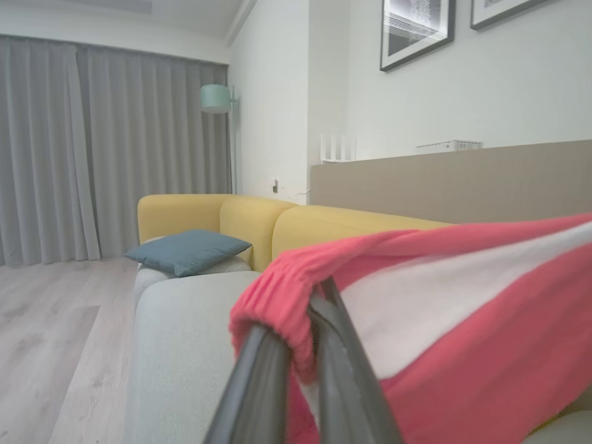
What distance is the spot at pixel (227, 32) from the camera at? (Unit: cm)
320.5
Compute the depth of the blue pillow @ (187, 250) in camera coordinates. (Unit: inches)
59.5
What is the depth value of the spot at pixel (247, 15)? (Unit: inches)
107.0
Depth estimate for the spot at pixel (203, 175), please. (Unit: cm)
349.6
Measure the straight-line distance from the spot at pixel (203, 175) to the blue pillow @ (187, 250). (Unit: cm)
216.1
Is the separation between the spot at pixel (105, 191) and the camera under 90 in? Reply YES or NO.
NO.
